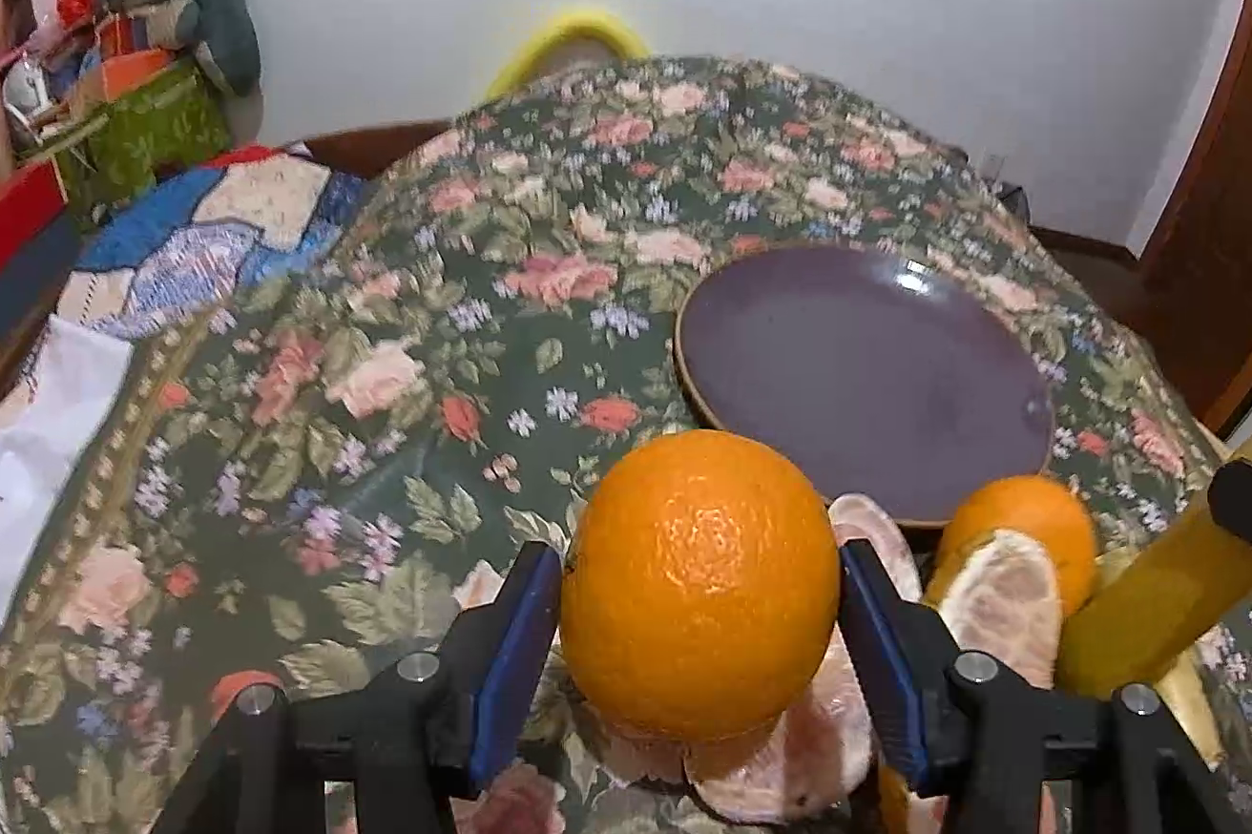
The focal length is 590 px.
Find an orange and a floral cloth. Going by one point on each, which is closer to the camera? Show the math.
Orange: at (700, 573), depth ~ 9.5 cm
Floral cloth: at (314, 462), depth ~ 19.7 cm
Depths: 9.5 < 19.7
Closer: orange
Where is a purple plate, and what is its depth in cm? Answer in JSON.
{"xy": [860, 363], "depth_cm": 29.3}
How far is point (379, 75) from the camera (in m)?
1.143
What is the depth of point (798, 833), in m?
0.130
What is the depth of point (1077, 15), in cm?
120.9
